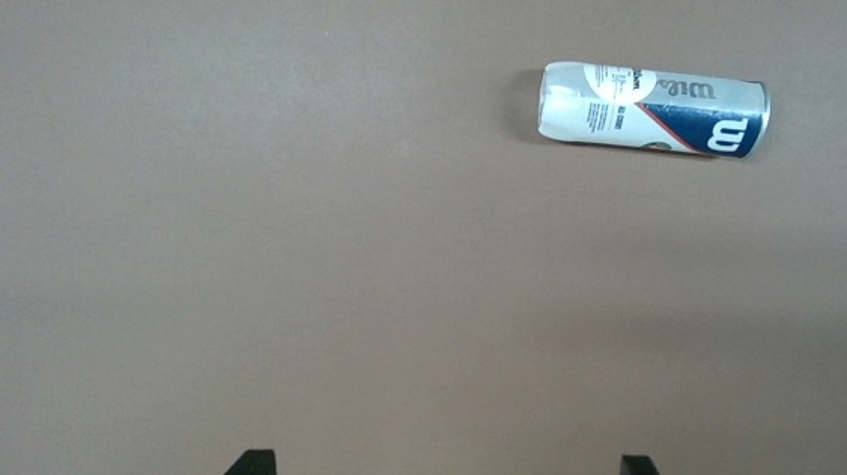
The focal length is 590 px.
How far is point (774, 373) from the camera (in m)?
0.670
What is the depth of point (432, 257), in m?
0.647
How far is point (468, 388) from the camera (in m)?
0.677
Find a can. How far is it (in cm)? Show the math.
Position in the image: (652, 108)
Endpoints: (539, 99), (767, 122)
Apparent size = √((767 - 539)² + (122 - 99)²) = 229 px
Physical size ≈ 21.6 cm
Depth = focal length × physical size / apparent size = 590 × 21.6 / 229 = 55.7 cm
